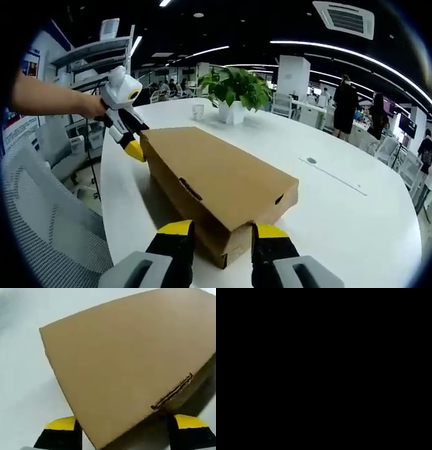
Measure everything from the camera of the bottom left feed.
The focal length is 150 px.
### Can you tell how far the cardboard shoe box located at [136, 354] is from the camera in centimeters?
11.4 centimeters

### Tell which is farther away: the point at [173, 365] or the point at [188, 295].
the point at [188, 295]

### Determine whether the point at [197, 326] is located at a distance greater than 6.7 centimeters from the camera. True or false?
true

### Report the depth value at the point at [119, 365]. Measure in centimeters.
10.9 centimeters

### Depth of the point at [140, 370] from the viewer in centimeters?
10.4 centimeters

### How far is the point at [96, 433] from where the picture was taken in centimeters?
8.1 centimeters

